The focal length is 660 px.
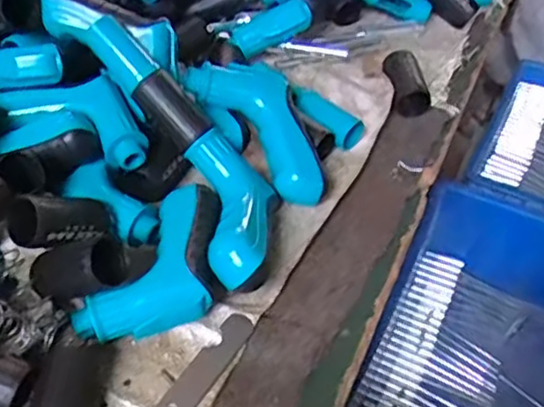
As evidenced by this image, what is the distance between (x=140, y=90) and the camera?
533 mm

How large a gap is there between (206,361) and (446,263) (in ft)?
1.90

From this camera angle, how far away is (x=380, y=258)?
0.52 metres

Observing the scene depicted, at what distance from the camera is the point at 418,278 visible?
92.8 cm

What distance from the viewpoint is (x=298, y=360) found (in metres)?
0.44

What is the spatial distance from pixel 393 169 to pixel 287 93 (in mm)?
119

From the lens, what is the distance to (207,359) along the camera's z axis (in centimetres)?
43.3

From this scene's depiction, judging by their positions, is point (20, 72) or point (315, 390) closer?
point (315, 390)

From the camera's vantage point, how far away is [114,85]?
565 mm

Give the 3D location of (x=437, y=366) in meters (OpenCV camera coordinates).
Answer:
(0.205, 0.203, 0.836)

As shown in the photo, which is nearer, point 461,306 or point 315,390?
point 315,390

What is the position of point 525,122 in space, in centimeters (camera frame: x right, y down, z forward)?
(48.2, -15.5, 128.8)

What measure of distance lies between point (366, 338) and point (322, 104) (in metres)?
0.24

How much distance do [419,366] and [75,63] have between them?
0.54m

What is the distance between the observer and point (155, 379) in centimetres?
42.3

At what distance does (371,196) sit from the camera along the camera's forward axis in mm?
578

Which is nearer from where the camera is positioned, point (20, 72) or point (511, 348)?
point (20, 72)

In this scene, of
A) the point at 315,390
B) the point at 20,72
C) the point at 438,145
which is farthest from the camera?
the point at 438,145

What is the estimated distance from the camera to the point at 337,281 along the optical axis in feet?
1.64

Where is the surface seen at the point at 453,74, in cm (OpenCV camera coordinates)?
(19.8, -14.2, 73.8)

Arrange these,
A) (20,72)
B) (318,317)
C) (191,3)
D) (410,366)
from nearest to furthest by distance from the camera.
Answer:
1. (318,317)
2. (20,72)
3. (191,3)
4. (410,366)

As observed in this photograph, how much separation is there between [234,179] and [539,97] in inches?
37.92

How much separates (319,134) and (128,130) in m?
0.17
